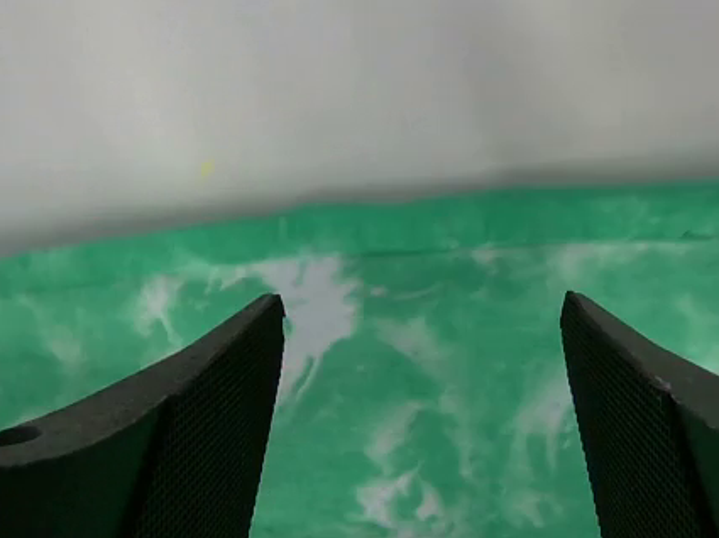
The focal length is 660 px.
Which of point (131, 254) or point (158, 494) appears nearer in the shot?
point (158, 494)

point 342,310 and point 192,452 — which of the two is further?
point 342,310

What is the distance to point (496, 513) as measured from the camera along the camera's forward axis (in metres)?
0.257

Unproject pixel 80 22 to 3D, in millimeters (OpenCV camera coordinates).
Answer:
(-126, -112, 305)

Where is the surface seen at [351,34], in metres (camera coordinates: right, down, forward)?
(-0.003, -0.094, 0.261)

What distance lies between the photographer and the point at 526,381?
0.237 meters

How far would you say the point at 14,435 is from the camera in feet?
0.271

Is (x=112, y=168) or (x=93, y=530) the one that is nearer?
(x=93, y=530)

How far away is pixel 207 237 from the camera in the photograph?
0.937 ft

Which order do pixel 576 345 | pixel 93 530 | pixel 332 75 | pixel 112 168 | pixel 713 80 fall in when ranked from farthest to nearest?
pixel 112 168 → pixel 332 75 → pixel 713 80 → pixel 576 345 → pixel 93 530

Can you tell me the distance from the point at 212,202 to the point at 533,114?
13.9cm

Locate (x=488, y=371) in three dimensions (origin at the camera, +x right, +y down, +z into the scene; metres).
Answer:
(0.047, 0.037, 0.242)

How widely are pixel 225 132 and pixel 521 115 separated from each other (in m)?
0.125

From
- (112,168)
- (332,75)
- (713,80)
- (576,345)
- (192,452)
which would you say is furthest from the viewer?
(112,168)

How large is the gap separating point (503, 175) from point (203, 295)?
0.135m

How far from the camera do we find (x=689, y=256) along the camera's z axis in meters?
0.221

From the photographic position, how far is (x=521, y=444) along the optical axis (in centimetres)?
24.4

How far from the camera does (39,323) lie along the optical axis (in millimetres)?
326

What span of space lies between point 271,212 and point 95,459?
0.208 meters

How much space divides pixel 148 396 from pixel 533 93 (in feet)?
0.637

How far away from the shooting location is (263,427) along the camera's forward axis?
0.135m

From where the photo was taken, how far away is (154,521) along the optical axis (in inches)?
3.34

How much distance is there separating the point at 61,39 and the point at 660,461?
1.025ft
